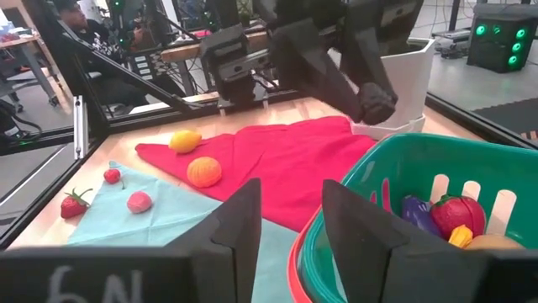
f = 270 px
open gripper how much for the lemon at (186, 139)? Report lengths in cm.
5.4 centimetres or so.
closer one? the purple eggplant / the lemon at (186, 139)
The purple eggplant is nearer the lens.
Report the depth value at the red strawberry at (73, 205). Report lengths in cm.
About 40.2 centimetres from the camera.
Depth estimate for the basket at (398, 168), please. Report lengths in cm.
29.1 centimetres or so.
